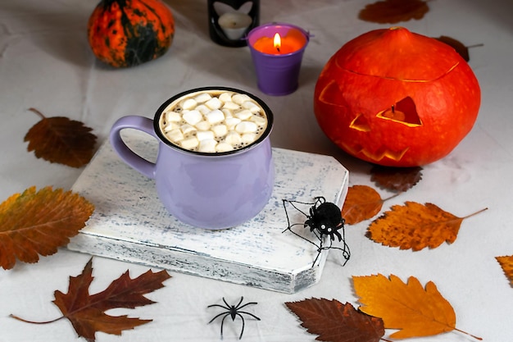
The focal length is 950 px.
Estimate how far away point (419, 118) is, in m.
0.784
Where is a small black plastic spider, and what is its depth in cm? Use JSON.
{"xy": [321, 225], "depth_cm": 72.8}
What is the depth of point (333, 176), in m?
0.795
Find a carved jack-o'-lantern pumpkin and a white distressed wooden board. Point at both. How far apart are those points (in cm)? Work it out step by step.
Carved jack-o'-lantern pumpkin: pixel (396, 98), depth ~ 77.8 cm
White distressed wooden board: pixel (200, 248), depth ~ 72.8 cm
Difference across the image ~ 19.6 cm
Depth difference = 77.8 - 72.8 = 5.0 cm
Distance = sqrt(difference across the image**2 + depth difference**2) = sqrt(19.6**2 + 5.0**2) = 20.2 cm
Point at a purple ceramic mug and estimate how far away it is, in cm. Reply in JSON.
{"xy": [203, 171], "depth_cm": 69.7}
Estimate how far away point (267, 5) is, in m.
1.122
